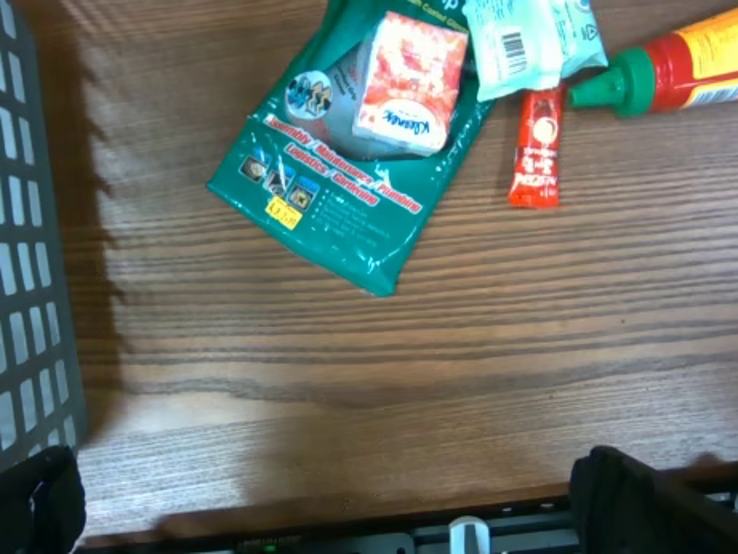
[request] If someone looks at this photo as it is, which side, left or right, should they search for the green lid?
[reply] right
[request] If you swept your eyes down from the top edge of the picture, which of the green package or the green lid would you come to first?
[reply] the green lid
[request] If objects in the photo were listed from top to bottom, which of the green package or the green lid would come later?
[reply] the green package
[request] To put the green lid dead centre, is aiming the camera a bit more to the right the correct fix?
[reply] yes
